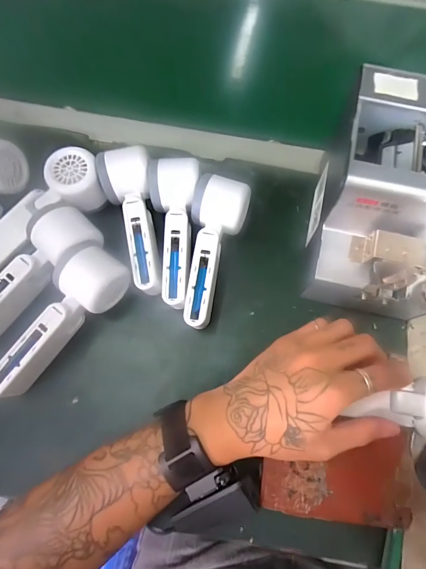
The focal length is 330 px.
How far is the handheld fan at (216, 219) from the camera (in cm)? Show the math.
Edges: (226, 178), (190, 326)
Real span ≈ 16.4 cm
Span in the image = √((226 - 190)² + (326 - 178)²) = 152 px
Distance from the camera = focal length × real span / span in the image = 330 × 16.4 / 152 = 35.6 cm
